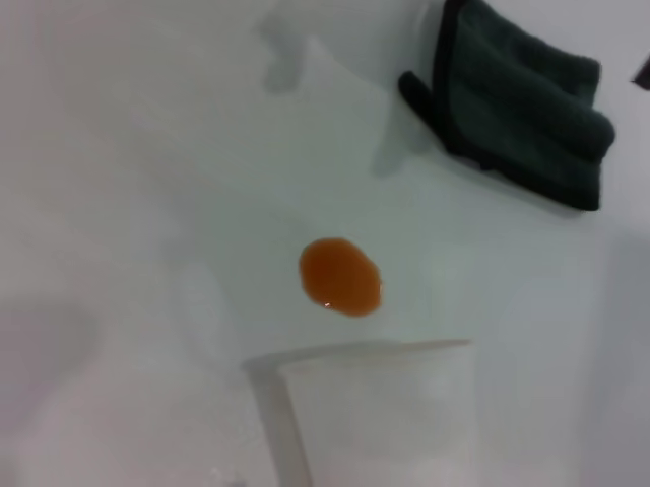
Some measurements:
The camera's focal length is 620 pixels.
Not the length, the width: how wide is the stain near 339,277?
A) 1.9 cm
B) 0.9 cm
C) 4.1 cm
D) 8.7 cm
C
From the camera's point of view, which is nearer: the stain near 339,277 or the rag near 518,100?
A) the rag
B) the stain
B
